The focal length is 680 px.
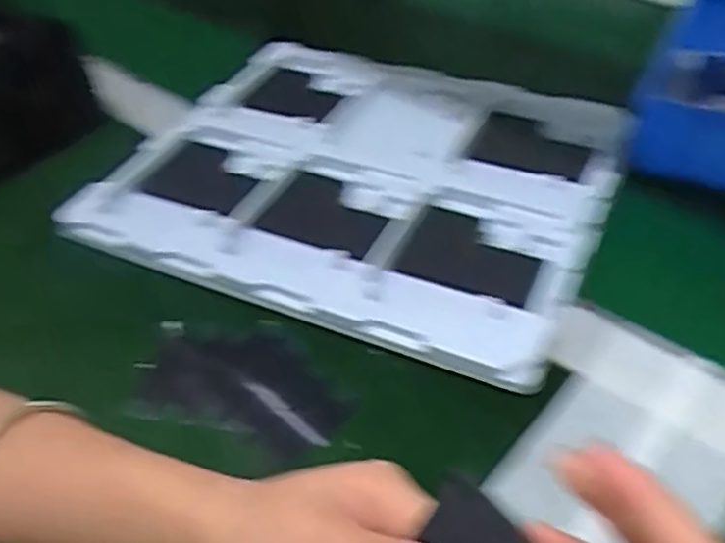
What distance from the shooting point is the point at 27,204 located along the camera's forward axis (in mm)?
485

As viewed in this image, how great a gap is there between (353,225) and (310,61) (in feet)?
0.759

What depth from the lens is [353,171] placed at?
490 mm

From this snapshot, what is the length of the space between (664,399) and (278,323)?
0.704 ft

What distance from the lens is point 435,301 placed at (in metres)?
0.391

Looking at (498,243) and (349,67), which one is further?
(349,67)

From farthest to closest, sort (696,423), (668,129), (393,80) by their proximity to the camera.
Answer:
1. (393,80)
2. (668,129)
3. (696,423)

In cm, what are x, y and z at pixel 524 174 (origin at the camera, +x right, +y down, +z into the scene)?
(11.6, -6.9, 48.4)

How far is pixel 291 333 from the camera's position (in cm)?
39.4

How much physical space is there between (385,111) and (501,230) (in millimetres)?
159

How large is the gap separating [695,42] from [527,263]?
0.269m

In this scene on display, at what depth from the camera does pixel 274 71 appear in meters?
0.601

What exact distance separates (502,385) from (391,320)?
0.070 metres

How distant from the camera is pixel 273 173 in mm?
504

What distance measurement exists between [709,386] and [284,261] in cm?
24.7

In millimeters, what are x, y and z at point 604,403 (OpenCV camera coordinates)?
(124, 68, 346)

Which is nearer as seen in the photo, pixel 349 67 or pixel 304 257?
pixel 304 257

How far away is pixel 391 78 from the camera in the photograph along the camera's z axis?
58.7 centimetres

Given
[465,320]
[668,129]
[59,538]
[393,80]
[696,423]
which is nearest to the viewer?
[59,538]

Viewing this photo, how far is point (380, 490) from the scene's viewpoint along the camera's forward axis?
9.37 inches

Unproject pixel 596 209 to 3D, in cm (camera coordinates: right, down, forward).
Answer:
(15.4, -4.1, 44.4)

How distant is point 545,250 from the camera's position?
425mm

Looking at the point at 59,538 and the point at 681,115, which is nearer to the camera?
the point at 59,538
